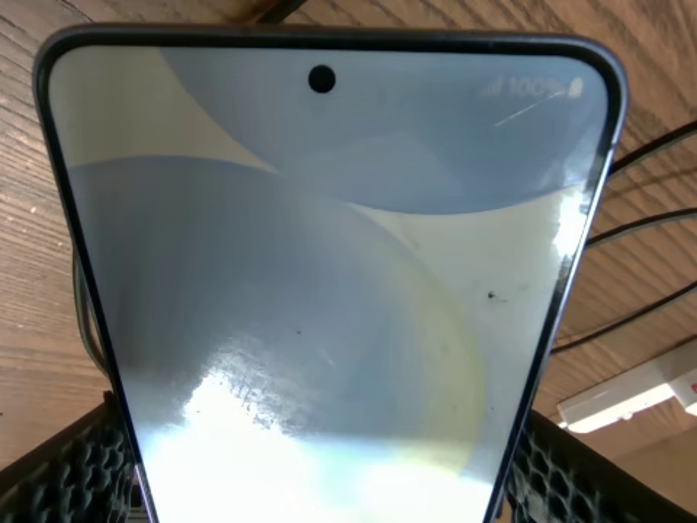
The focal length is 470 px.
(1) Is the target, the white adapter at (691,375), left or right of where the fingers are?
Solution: Right
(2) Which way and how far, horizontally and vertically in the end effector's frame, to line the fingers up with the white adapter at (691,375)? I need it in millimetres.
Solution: Right by 315 millimeters, down by 192 millimeters
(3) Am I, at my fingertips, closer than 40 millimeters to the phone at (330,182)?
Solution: No
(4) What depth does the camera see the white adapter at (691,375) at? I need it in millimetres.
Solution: 401 millimeters
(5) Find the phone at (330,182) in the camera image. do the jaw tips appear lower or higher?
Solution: Lower
